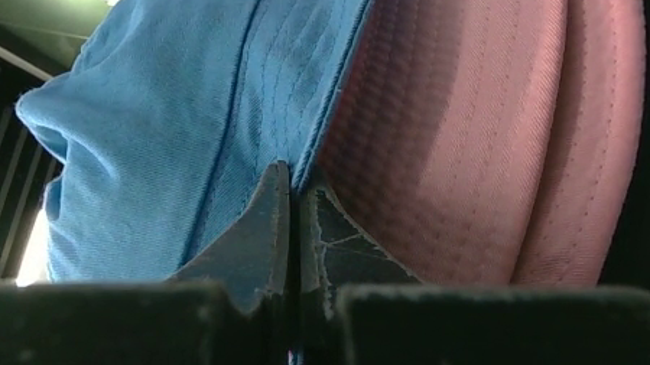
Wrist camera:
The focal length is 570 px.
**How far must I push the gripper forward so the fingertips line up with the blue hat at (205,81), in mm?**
32

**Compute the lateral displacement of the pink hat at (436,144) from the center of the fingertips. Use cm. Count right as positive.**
+3.4

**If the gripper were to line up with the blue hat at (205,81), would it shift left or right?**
left

